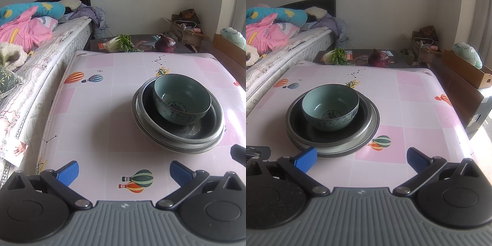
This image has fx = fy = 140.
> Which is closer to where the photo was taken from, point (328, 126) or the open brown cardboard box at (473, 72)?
Point (328, 126)
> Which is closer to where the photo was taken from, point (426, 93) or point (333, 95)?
Point (333, 95)
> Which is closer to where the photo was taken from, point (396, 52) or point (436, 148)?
Point (436, 148)
